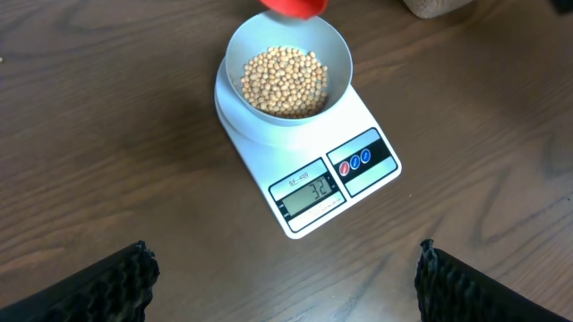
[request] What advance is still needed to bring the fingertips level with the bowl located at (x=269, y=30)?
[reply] ~0.258m
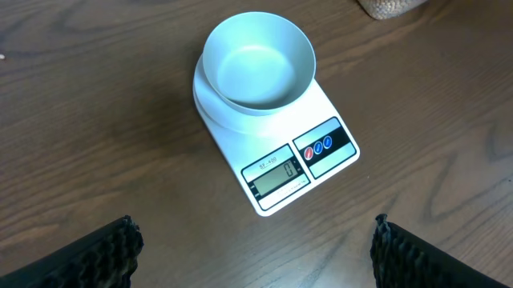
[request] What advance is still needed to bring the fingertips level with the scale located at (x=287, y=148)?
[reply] ~0.211m
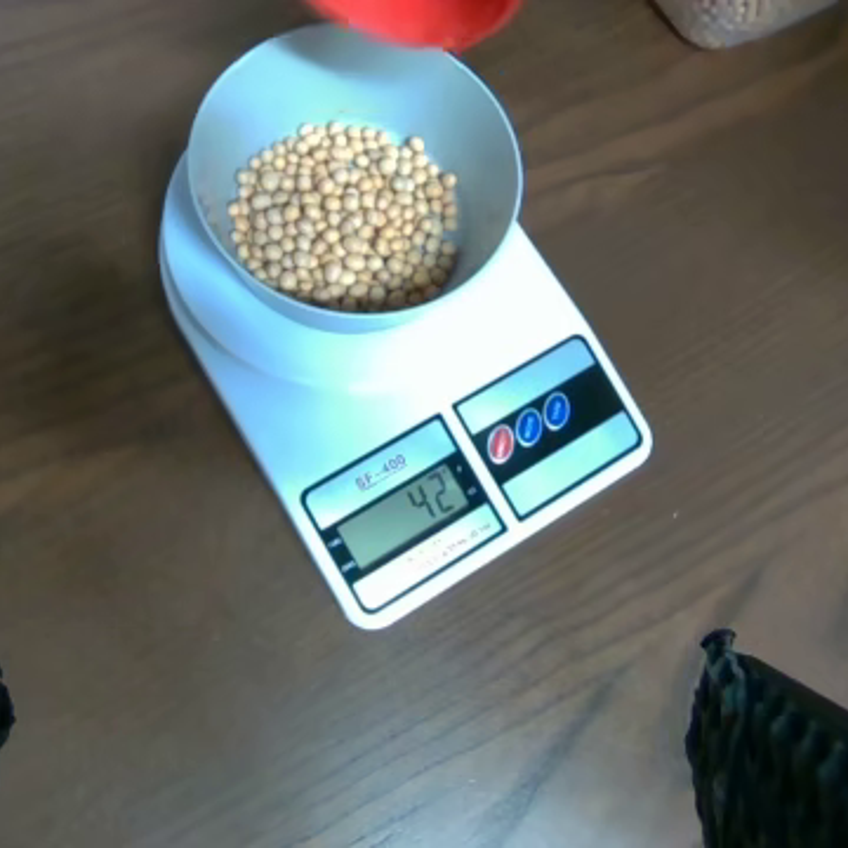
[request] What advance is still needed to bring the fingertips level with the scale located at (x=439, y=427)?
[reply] ~0.212m
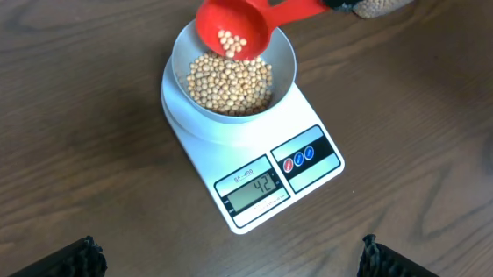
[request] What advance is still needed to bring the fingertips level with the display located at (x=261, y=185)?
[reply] ~0.195m
